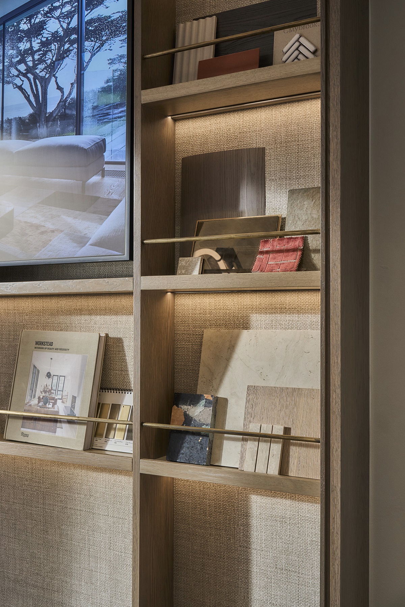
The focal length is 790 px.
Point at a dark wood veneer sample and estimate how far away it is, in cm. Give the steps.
Pixel: (220, 188)
Edge pixels: (180, 219), (264, 154)
Span in the image = sqrt((264 - 180)^2 + (219 - 154)^2) = 106 px
True span: about 27.6 cm
Depth = focal length * true span / span in the image = 790 * 27.6 / 106 = 205.7 cm
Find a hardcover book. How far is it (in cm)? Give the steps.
Pixel: (55, 388)
Edge pixels: (43, 443), (69, 332)
Span in the image = sqrt((69 - 43)^2 + (443 - 332)^2) = 114 px
True span: about 31.9 cm
Depth = focal length * true span / span in the image = 790 * 31.9 / 114 = 221.1 cm
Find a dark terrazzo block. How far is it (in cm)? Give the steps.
Pixel: (196, 418)
Edge pixels: (187, 463), (196, 394)
Span in the image = sqrt((196 - 187)^2 + (463 - 394)^2) = 70 px
True span: about 17.4 cm
Depth = focal length * true span / span in the image = 790 * 17.4 / 70 = 196.4 cm
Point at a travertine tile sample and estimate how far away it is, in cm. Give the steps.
Pixel: (253, 370)
Edge pixels: (212, 453), (317, 330)
Span in the image = sqrt((317 - 212)^2 + (453 - 330)^2) = 162 px
True span: about 40.6 cm
Depth = focal length * true span / span in the image = 790 * 40.6 / 162 = 198.0 cm
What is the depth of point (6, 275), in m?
2.400
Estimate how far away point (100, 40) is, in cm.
211.2
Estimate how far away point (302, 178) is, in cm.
198.5
